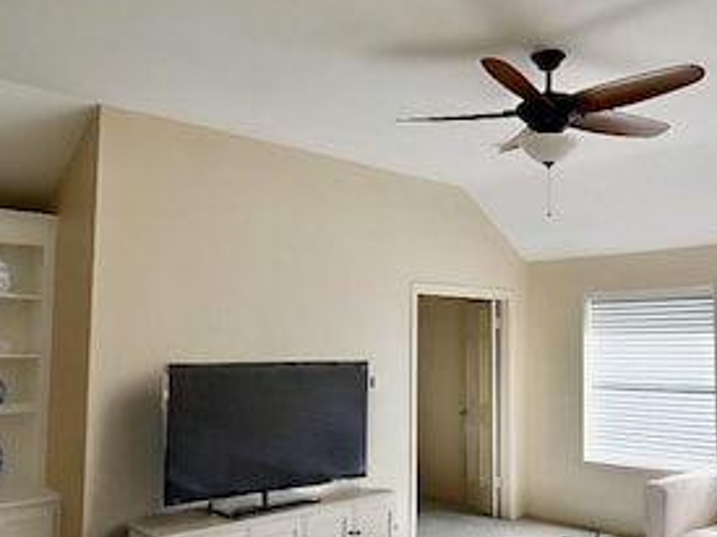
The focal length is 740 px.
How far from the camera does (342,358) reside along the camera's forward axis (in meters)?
5.05

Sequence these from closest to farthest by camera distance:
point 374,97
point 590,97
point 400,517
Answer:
point 590,97
point 374,97
point 400,517

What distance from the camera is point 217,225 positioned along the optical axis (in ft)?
14.9

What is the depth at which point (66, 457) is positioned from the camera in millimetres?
4178

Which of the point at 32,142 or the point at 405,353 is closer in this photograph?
the point at 32,142

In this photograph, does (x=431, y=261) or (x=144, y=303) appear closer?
(x=144, y=303)

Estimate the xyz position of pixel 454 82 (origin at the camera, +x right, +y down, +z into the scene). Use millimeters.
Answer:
(478, -896, 3572)

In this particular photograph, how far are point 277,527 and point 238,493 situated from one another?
0.96 feet

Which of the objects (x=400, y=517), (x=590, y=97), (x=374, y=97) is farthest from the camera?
(x=400, y=517)

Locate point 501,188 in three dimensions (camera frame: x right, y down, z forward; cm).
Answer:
(113, -61, 569)

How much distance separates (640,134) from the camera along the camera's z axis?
3.12m

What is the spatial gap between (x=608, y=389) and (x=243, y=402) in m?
3.21

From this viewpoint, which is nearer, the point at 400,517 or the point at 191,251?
the point at 191,251

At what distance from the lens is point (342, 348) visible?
199 inches

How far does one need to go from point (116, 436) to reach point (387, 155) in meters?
2.41

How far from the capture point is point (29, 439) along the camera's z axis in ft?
14.7

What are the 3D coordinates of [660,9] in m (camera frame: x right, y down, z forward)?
(1.15, -0.97, 2.73)

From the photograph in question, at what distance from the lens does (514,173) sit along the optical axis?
5361mm

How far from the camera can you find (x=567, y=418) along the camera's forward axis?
617 centimetres

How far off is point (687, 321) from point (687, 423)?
777 millimetres

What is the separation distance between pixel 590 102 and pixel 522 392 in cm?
409

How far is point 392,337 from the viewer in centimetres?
534

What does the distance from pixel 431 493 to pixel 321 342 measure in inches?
122
